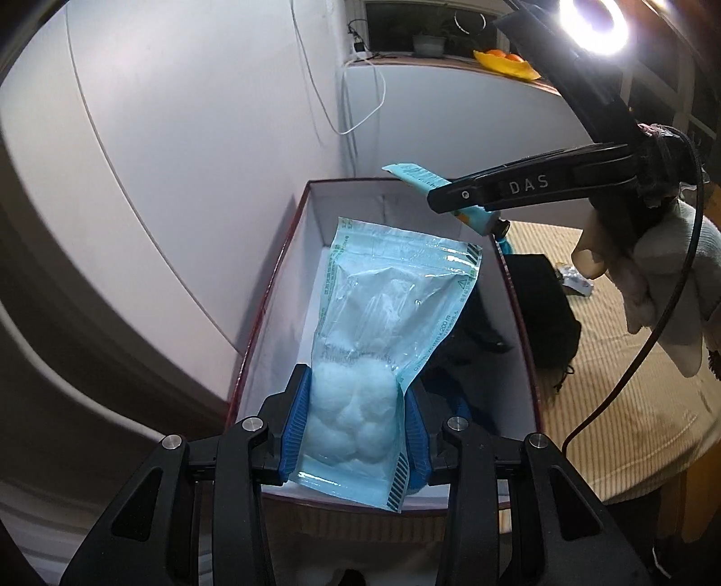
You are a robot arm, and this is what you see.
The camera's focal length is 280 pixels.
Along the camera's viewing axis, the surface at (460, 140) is 22 inches out.
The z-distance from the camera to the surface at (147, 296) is 4 inches.
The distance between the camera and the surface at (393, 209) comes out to 12 inches.
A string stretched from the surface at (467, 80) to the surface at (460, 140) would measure 6 inches.
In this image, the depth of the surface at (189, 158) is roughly 5 inches.
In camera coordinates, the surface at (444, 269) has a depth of 5 inches.
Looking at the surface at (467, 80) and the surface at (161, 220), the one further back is the surface at (467, 80).
